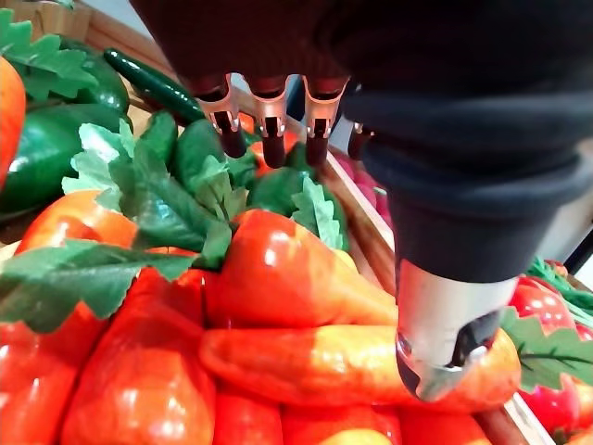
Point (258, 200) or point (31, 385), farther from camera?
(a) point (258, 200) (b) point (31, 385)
a
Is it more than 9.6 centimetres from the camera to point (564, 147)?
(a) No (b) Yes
a
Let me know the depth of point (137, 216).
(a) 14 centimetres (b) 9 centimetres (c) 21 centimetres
b
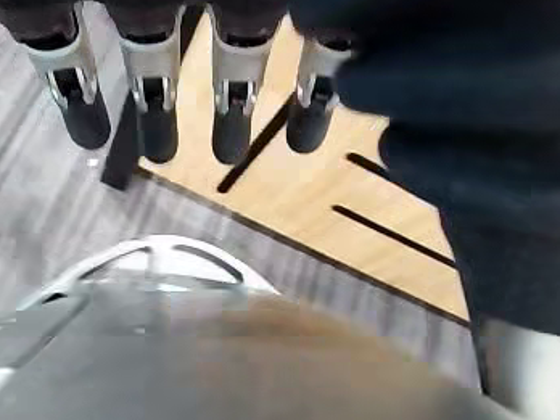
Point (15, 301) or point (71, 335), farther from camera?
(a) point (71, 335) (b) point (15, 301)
b
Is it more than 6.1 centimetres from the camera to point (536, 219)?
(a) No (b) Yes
b
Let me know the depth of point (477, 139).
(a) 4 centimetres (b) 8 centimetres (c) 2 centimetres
b
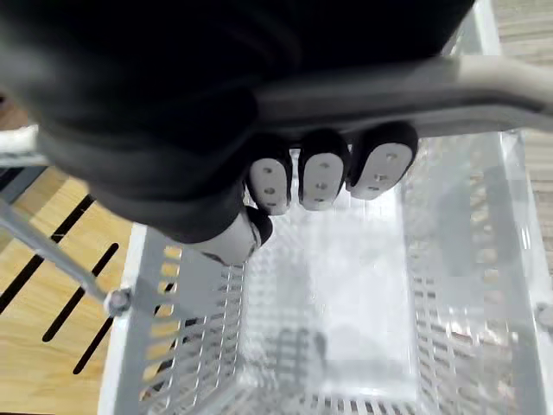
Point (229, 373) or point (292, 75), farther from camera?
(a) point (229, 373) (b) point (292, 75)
a
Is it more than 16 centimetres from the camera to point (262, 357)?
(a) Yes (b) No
a
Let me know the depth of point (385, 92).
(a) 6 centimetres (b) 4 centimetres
a
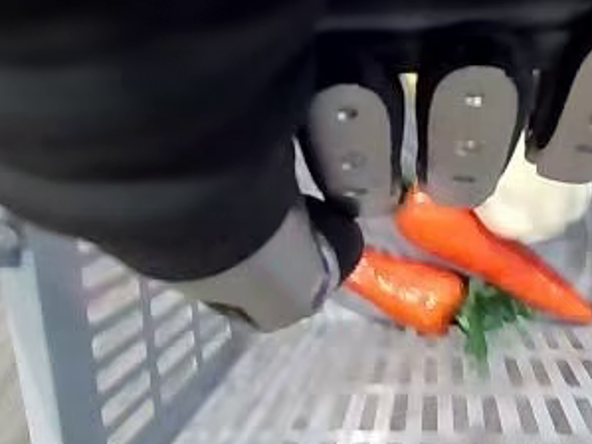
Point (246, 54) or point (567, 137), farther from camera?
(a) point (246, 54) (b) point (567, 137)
b
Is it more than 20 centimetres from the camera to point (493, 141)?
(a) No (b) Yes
a
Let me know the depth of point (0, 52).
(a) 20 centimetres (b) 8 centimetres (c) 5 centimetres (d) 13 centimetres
c
